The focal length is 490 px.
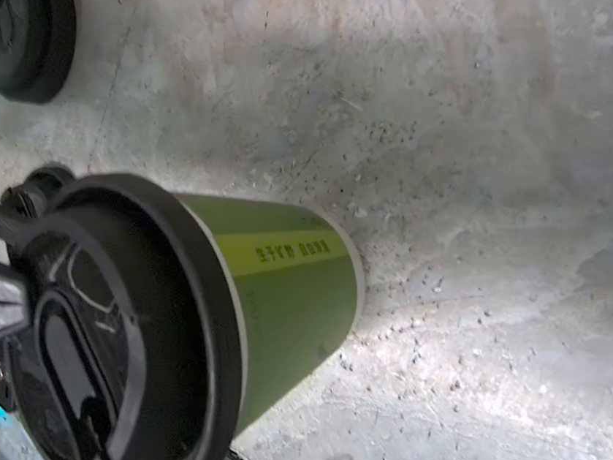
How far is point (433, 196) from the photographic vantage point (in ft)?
0.64

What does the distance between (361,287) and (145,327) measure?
11.8 cm

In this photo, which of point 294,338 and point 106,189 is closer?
point 106,189

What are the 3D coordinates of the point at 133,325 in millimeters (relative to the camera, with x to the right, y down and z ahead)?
(-38, 20, 104)

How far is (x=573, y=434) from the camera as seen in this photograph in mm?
179

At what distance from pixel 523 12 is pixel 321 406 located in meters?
0.16

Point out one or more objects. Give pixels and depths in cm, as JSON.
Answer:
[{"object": "black sip lid", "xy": [117, 329], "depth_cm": 10.8}]

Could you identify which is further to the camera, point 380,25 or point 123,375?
point 380,25

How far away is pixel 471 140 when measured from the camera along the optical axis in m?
0.19

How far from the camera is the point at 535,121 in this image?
17.7cm

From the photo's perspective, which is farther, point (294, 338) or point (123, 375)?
point (294, 338)

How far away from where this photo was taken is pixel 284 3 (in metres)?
0.22

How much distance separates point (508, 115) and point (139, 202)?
0.424 feet

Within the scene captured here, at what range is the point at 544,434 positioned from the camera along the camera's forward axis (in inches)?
7.21

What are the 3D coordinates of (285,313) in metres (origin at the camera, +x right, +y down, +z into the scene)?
(-0.007, 0.023, 0.144)

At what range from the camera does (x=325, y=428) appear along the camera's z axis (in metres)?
0.23

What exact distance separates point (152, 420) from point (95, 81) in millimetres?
249

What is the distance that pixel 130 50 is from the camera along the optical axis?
27.6 centimetres
